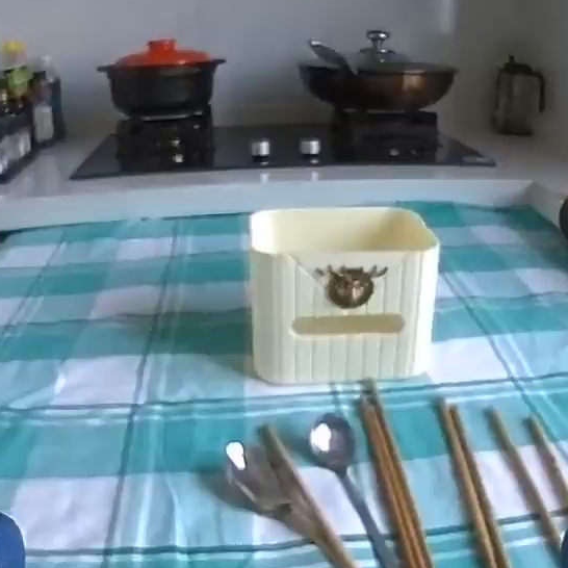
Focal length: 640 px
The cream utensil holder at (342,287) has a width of 157 mm.
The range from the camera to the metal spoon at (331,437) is 472 mm.
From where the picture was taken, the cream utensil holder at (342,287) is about 525 mm away.
